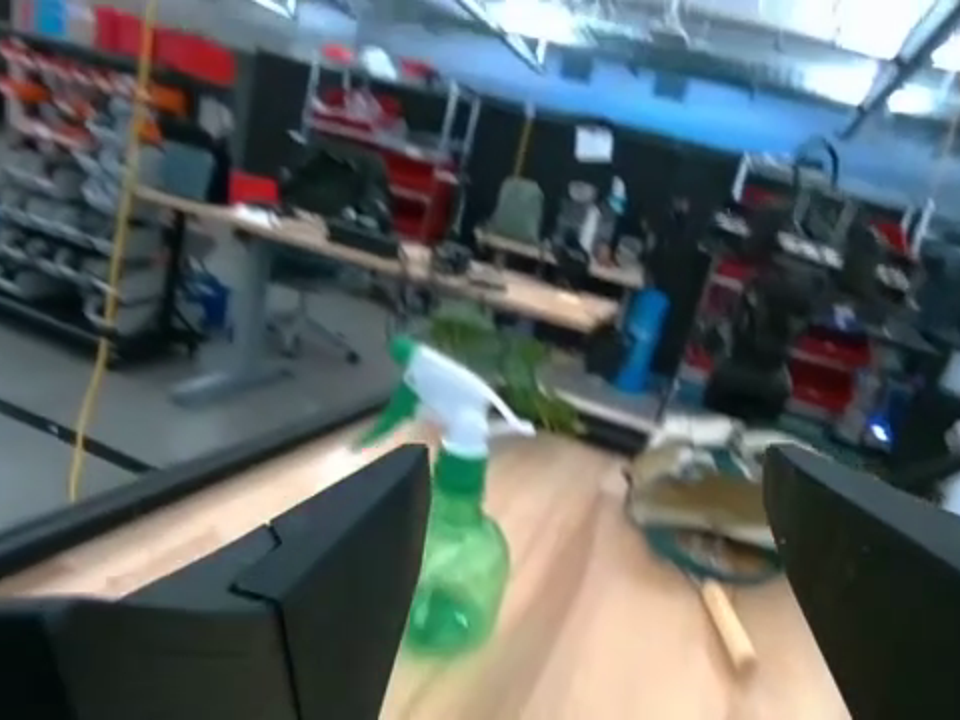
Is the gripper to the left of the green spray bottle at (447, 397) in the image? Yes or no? No.
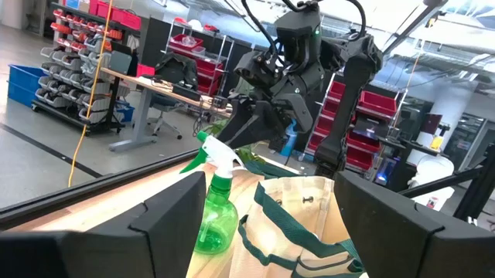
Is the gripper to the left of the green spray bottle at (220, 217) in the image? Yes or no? No.
